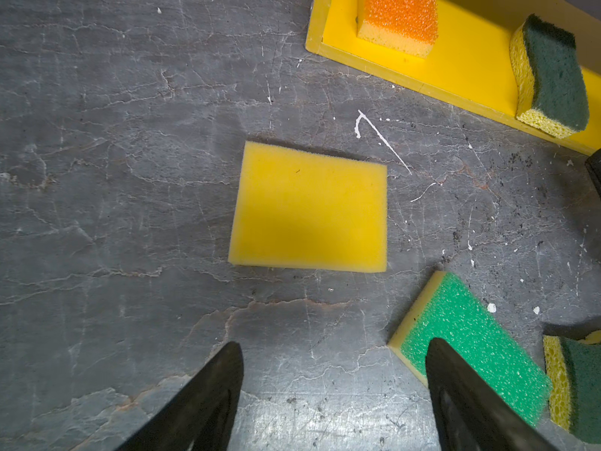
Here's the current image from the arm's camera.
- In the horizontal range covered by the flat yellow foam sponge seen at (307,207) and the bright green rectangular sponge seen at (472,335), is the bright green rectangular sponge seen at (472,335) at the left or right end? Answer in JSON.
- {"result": "right"}
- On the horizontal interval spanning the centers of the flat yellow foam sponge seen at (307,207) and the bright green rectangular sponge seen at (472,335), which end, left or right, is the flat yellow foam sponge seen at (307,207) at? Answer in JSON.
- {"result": "left"}
